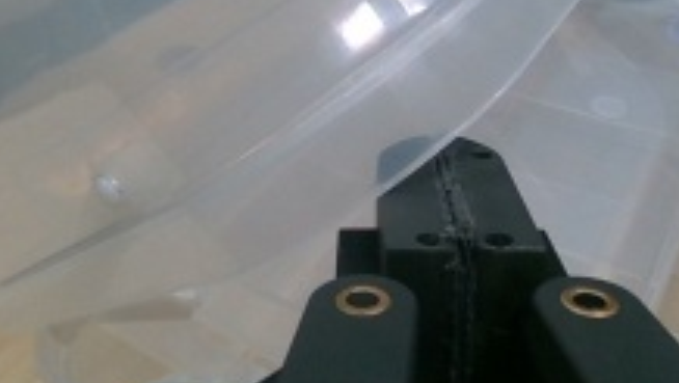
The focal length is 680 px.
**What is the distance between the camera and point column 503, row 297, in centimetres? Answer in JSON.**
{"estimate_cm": 8.1}

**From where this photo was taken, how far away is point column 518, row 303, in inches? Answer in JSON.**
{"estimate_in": 3.2}

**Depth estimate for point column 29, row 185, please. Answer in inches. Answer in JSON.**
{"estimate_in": 8.7}

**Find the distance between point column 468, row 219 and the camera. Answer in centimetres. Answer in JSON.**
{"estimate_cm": 8.8}

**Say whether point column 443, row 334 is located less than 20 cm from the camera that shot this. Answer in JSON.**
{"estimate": true}

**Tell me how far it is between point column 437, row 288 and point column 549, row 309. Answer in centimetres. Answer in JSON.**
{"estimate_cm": 1.6}

